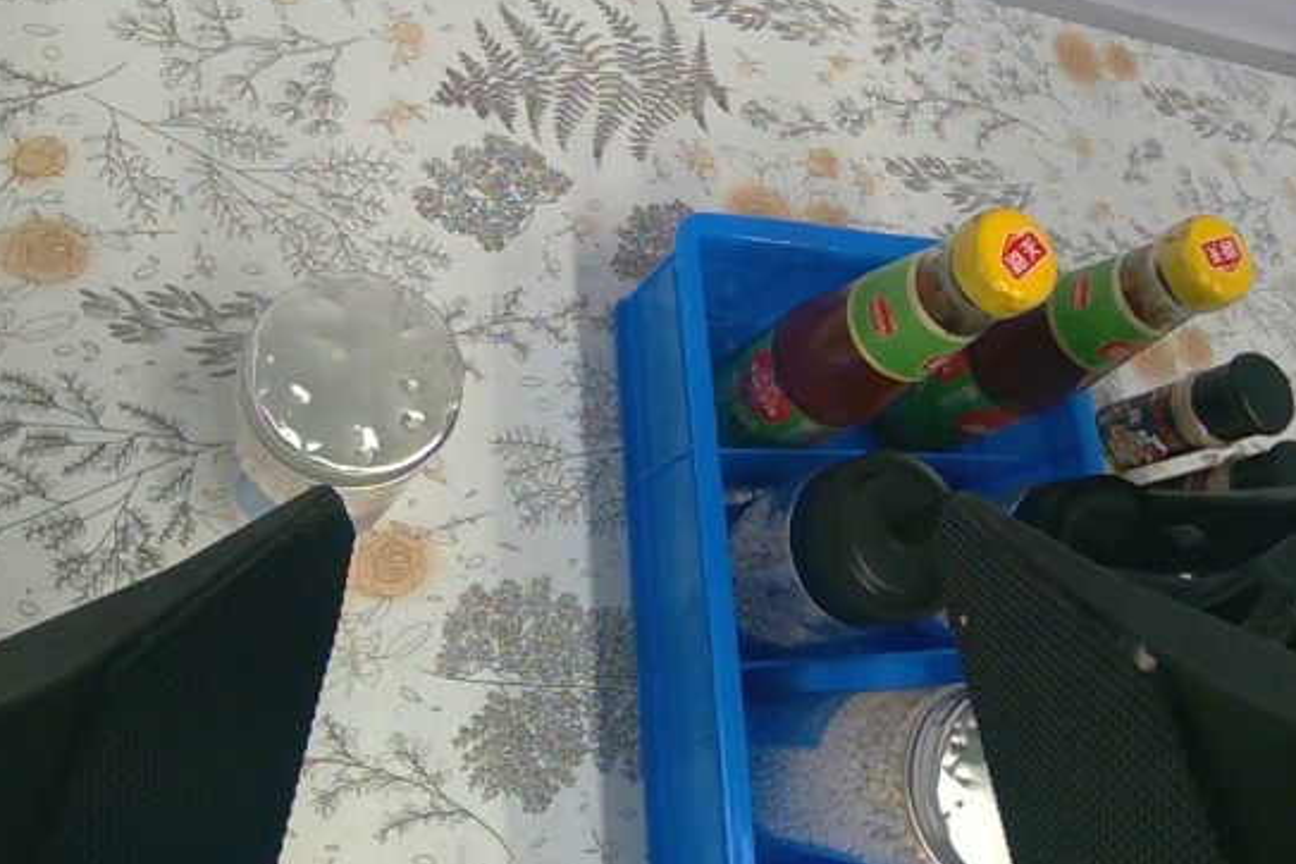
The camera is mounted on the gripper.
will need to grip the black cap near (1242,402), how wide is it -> 45 millimeters.
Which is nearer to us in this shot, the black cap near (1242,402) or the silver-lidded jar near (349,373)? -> The silver-lidded jar.
